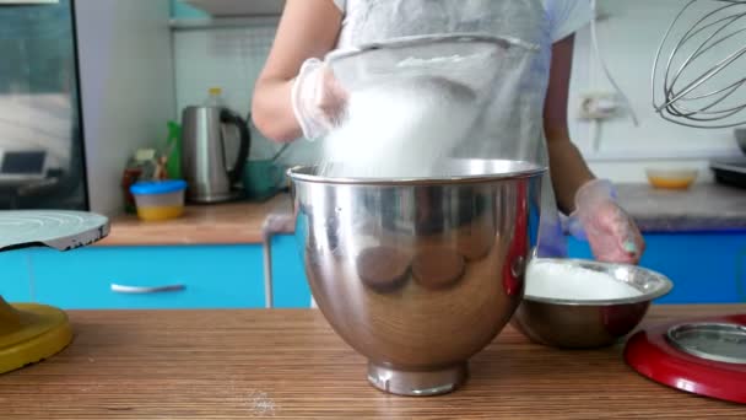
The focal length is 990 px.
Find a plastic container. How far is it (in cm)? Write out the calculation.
Location: (160, 199)
Endpoints: (135, 200), (183, 198)
Size in pixels = √((183 − 135)² + (200 − 198)²) = 48 px
True size ≈ 9.6 cm
Distance from the camera = focal length × true size / size in pixels = 990 × 9.6 / 48 = 198.0 cm
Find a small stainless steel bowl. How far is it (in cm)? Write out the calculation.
Location: (589, 311)
Endpoints: (515, 327), (672, 285)
Size in pixels = √((672 − 515)² + (327 − 285)²) = 163 px
True size ≈ 17.7 cm
Distance from the camera = focal length × true size / size in pixels = 990 × 17.7 / 163 = 107.5 cm
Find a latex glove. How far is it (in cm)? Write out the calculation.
Location: (605, 225)
Endpoints: (580, 187), (632, 263)
Size in pixels = √((632 − 580)² + (263 − 187)²) = 92 px
True size ≈ 12.4 cm
Distance from the camera = focal length × true size / size in pixels = 990 × 12.4 / 92 = 133.4 cm
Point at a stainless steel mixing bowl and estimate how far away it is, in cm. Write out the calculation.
Location: (419, 263)
Endpoints: (315, 300), (536, 221)
Size in pixels = √((536 − 315)² + (300 − 221)²) = 235 px
True size ≈ 23.1 cm
Distance from the camera = focal length × true size / size in pixels = 990 × 23.1 / 235 = 97.3 cm
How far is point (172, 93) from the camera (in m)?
2.426
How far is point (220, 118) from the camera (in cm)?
218.8
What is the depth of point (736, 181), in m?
2.097
